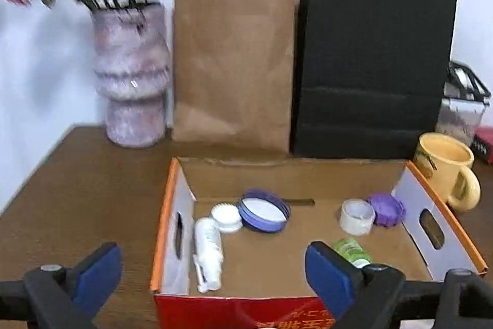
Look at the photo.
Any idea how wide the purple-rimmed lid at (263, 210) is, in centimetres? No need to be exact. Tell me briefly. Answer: The purple-rimmed lid at (263, 210) is approximately 7 centimetres in width.
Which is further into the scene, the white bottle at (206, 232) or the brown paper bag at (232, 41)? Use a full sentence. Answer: Of the two, the white bottle at (206, 232) and the brown paper bag at (232, 41), the farther is the brown paper bag.
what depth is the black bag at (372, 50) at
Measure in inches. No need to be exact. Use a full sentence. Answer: The black bag at (372, 50) has a depth from the camera of 22 inches.
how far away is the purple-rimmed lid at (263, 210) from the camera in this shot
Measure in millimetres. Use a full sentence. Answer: The camera sees the purple-rimmed lid at (263, 210) at a depth of 497 millimetres.
